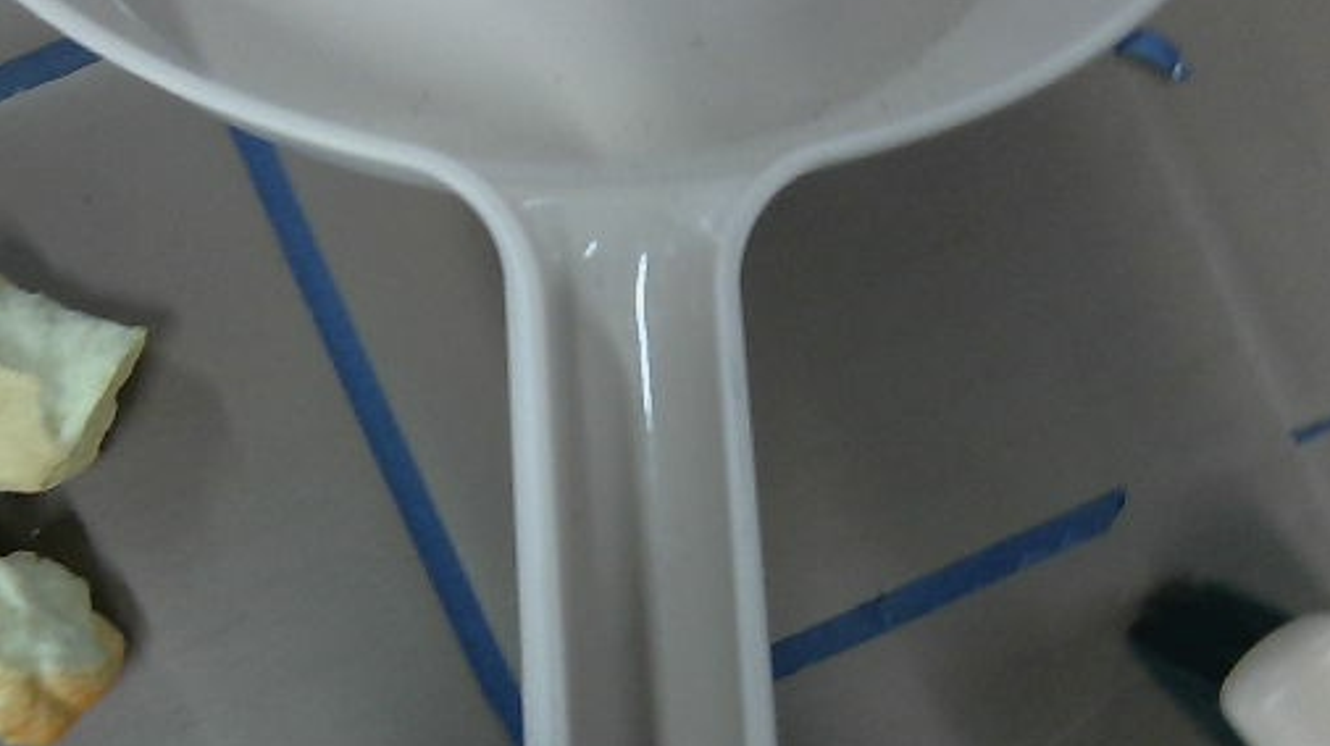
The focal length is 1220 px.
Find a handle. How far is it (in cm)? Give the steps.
Pixel: (645, 655)
Edge pixels: (522, 619), (763, 605)
Span in pixels = √((763 − 522)² + (619 − 605)²) = 241 px
Physical span ≈ 2.8 cm
Depth = focal length × physical span ÷ span in pixels = 1220 × 2.8 ÷ 241 = 14.2 cm
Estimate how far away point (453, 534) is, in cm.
34.1
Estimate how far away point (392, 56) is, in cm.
20.9
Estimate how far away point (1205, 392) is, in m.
0.347
